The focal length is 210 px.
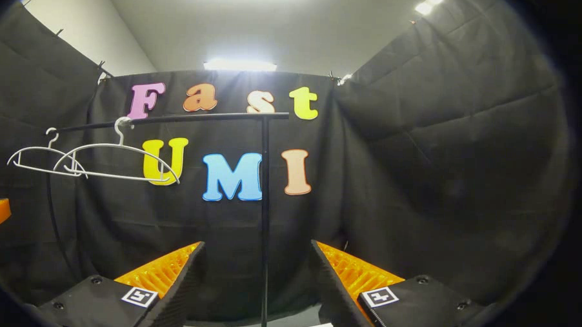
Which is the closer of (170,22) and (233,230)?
(233,230)

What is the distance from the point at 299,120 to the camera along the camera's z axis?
1247 mm

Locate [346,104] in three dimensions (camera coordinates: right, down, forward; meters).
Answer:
(0.351, -0.400, 1.187)

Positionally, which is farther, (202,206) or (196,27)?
(196,27)

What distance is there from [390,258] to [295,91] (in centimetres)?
122.9

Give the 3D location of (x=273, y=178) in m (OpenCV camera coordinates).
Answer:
(-0.092, 0.092, 1.118)

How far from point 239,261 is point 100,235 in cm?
85.4

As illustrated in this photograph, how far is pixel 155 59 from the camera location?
2127 millimetres

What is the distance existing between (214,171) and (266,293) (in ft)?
2.587

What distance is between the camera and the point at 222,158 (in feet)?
3.541

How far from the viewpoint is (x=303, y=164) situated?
1.164 m

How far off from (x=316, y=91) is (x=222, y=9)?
160.9 cm

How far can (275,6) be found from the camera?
1596mm

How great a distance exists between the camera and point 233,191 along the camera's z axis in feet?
3.422

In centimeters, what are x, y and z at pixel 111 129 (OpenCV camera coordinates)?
(-114.3, -24.2, 93.5)

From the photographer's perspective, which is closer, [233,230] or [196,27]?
[233,230]

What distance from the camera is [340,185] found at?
114.9 cm

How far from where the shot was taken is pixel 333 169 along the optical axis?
1.172 m

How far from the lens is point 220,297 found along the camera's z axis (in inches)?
35.45

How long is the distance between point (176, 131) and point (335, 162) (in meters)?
0.964

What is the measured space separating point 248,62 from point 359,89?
1.993 meters
